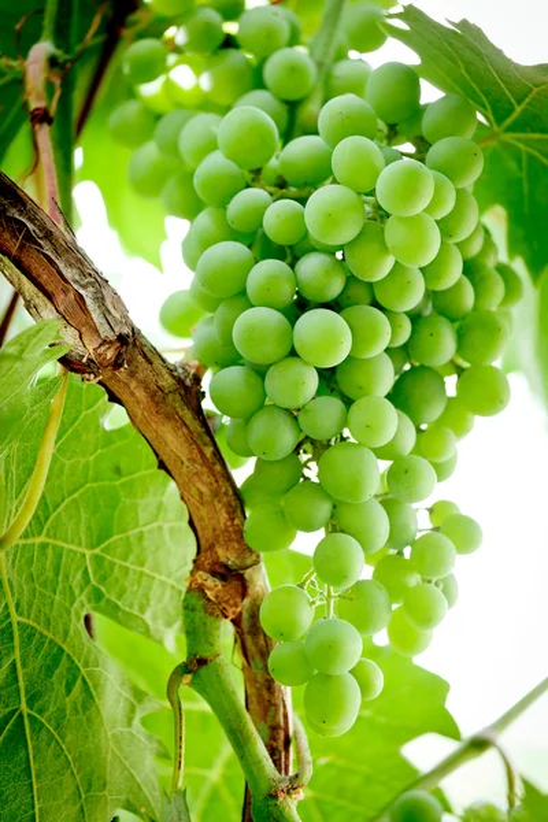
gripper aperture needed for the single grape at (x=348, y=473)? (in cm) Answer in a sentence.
The single grape at (x=348, y=473) is roughly 1.5 centimetres across.
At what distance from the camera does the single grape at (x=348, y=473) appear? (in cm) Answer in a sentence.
In this image, the depth of the single grape at (x=348, y=473) is roughly 32.4 centimetres.
